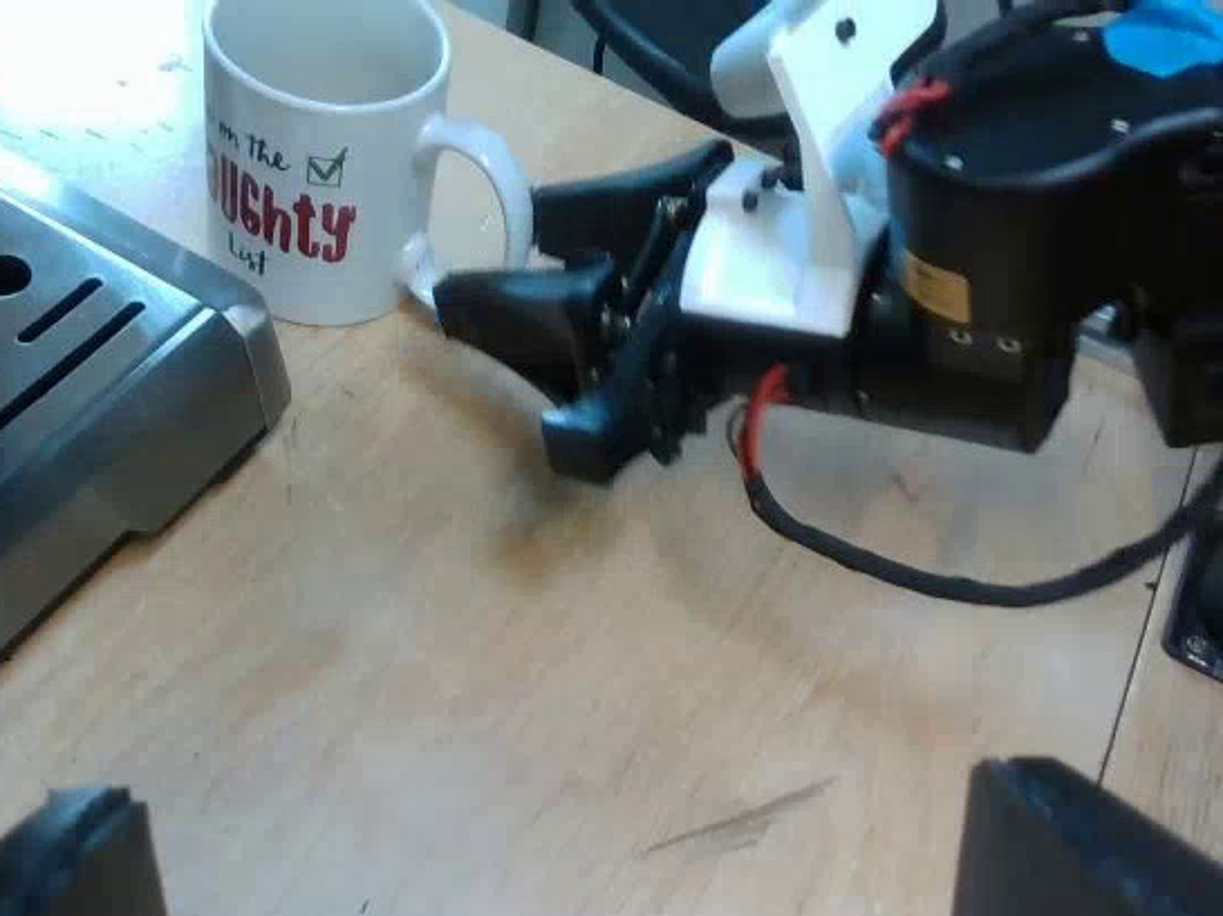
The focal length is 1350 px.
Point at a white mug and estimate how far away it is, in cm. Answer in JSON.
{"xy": [325, 157], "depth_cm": 43.0}
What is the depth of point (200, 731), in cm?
39.2
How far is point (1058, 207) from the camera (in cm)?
28.9
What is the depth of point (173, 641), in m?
0.408
